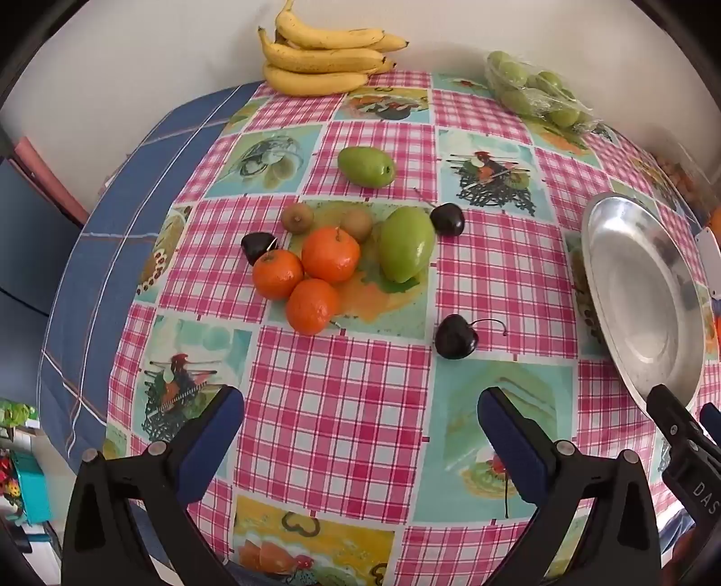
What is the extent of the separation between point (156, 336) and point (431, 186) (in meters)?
0.289

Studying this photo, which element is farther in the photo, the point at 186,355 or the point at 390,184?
the point at 390,184

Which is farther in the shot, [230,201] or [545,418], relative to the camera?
[230,201]

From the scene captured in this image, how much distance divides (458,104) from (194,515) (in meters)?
0.534

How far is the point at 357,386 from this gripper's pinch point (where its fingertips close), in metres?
0.049

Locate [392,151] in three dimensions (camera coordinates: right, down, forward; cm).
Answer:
(3.4, -16.3, 25.0)

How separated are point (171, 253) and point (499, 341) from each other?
1.024 feet

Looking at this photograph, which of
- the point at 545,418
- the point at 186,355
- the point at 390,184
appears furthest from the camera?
the point at 390,184

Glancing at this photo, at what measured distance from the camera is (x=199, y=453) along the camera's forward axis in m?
0.066

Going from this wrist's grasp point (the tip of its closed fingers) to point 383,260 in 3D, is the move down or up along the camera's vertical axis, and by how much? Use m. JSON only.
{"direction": "up", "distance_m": 0.068}

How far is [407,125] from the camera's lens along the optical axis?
0.866 feet

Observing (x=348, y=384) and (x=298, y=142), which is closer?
(x=348, y=384)

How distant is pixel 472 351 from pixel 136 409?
0.946ft

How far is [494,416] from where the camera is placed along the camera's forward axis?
9.1 centimetres

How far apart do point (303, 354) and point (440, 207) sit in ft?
0.500

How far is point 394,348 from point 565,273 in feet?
0.543

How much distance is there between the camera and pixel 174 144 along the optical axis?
0.328 metres

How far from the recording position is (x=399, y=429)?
16.4 centimetres

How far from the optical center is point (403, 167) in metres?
0.241

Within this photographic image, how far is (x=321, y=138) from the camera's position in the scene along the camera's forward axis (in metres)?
0.267

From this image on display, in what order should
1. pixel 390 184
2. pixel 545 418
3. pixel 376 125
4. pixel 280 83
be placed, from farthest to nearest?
1. pixel 280 83
2. pixel 376 125
3. pixel 390 184
4. pixel 545 418

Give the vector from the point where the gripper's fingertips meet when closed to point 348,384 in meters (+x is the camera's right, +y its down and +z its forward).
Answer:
(-0.007, 0.014, 0.048)

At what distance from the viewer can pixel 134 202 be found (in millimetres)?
285

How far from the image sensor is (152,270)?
23.2 cm

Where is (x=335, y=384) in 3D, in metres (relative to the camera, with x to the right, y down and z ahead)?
(-0.016, 0.049, 0.179)

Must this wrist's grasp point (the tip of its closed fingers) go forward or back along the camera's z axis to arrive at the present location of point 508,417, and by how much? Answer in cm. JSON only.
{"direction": "back", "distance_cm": 5.0}

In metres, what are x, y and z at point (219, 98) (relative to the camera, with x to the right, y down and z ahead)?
(-0.274, -0.415, 0.372)
